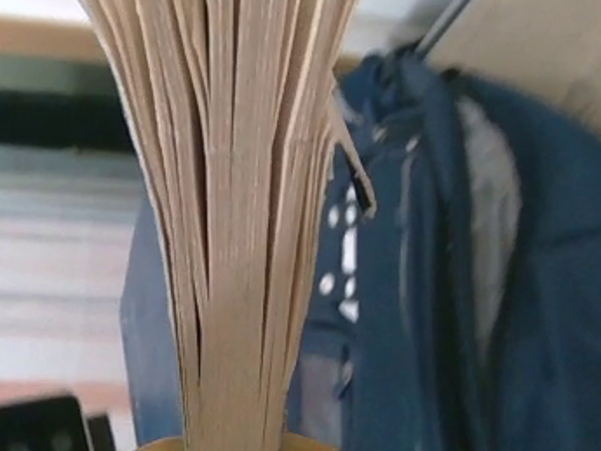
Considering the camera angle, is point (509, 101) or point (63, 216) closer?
point (509, 101)

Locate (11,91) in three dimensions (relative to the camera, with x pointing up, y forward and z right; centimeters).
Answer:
(61.5, 299.9, -132.2)

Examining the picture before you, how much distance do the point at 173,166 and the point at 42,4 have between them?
2.083 ft

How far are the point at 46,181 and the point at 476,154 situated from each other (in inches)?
24.46

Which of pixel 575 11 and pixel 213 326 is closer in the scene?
pixel 213 326

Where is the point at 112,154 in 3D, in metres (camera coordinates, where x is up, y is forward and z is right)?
(0.356, 3.319, -0.937)

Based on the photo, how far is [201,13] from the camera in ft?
0.205

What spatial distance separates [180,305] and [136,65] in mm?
23

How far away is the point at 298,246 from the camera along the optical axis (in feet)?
0.225

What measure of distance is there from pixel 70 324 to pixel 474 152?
23.40 inches

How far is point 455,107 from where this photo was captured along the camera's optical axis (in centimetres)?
38.2

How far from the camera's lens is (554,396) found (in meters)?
0.291

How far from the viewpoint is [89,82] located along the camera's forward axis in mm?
3051

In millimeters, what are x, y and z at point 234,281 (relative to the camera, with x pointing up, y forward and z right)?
(-5, 66, -7)

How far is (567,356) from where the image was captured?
0.291 meters

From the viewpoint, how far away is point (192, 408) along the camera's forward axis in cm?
6.8

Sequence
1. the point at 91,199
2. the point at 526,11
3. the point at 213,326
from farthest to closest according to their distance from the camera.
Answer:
the point at 91,199
the point at 526,11
the point at 213,326

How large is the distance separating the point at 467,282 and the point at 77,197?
0.616m

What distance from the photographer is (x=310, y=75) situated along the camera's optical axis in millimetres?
65

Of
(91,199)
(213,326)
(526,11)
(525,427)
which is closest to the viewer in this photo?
(213,326)

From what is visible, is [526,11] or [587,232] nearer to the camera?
[587,232]

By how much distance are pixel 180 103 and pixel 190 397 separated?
0.096ft

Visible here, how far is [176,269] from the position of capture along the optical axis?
6.5 cm
